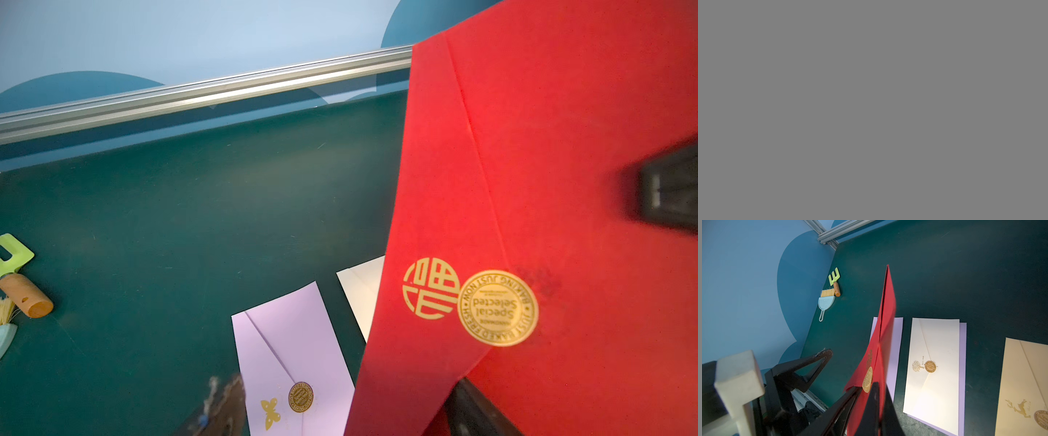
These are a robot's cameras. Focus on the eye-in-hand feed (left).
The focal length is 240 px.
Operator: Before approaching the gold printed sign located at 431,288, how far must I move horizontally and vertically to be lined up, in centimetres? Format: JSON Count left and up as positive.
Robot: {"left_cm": -3.7, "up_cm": 2.4}
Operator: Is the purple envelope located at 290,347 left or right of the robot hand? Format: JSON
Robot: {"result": "left"}
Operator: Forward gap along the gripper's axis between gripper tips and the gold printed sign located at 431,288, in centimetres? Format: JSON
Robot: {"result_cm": 2.1}
